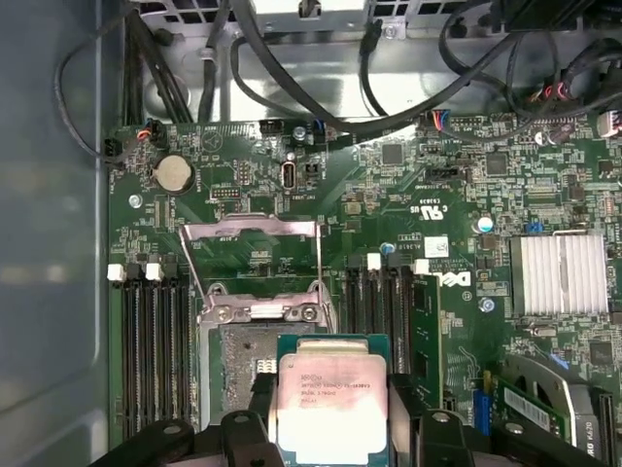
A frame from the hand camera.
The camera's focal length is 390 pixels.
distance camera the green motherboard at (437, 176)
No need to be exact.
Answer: 21 centimeters
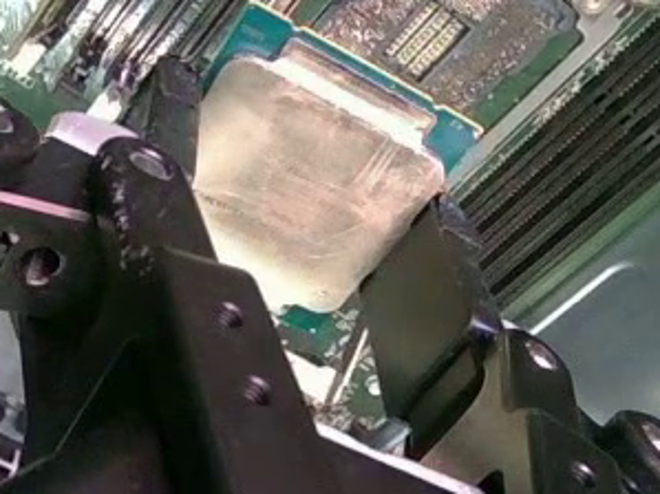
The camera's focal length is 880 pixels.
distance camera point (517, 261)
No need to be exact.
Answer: 27 centimeters
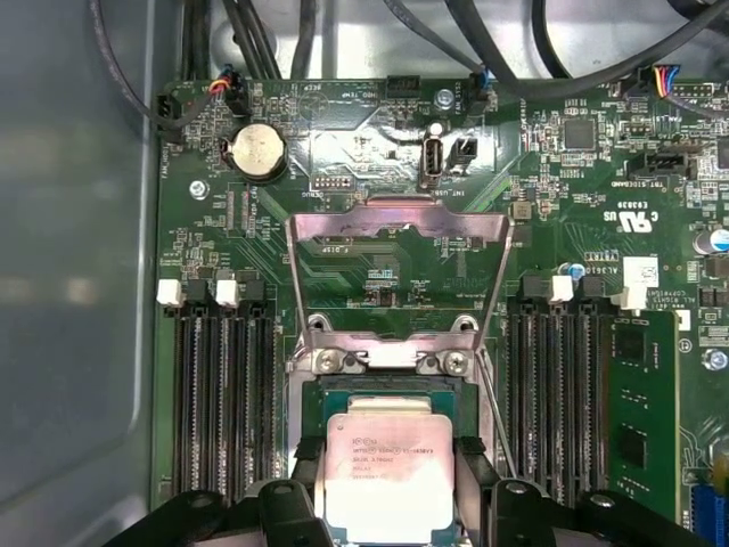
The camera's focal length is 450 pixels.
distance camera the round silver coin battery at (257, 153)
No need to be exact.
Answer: 17 centimeters
